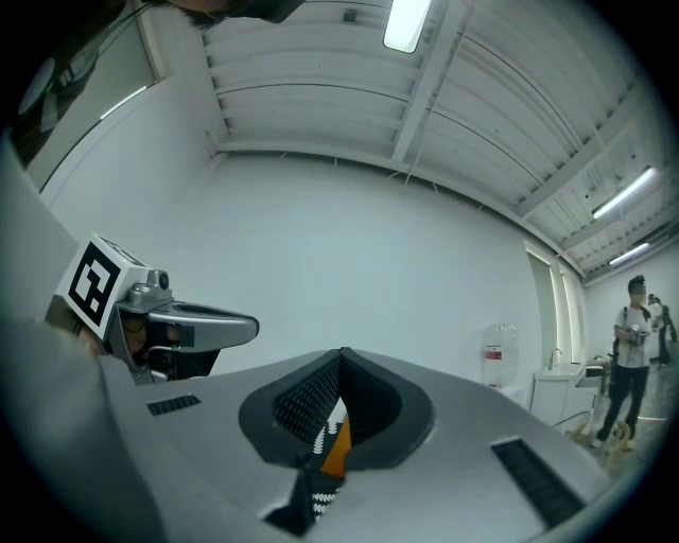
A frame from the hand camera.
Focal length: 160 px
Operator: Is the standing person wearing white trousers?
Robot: No, the standing person's trousers are dark.
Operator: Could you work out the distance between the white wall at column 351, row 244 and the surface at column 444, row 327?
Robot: It comes to 34.7 in.
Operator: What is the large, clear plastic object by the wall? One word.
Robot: Bottle
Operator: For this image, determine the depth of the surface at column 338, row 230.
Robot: That's 44.9 in.
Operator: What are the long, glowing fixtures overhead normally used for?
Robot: They are used to light up the room.
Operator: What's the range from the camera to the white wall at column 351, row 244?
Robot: Around 43.8 in.
